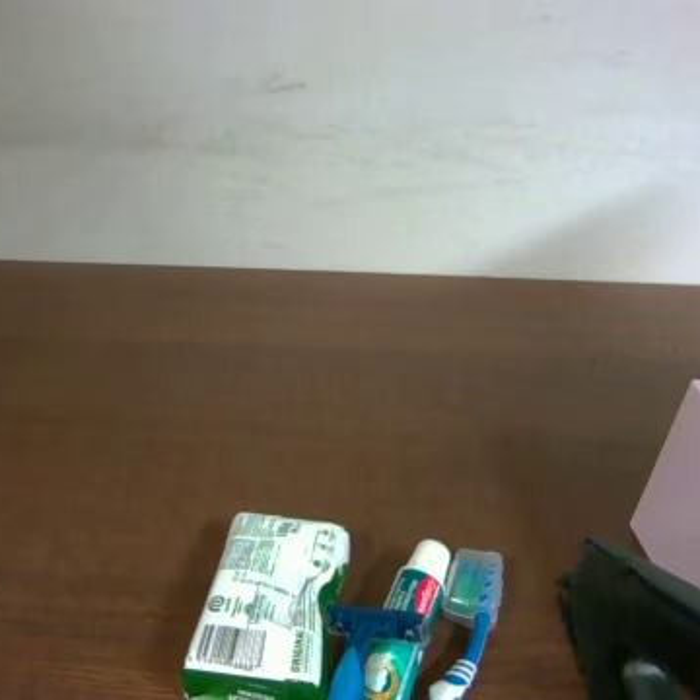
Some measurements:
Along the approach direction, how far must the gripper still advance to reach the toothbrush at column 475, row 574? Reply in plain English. Around 0.143 m to go.
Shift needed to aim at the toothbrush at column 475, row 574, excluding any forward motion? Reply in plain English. Jog 0.096 m right and 0.146 m down.
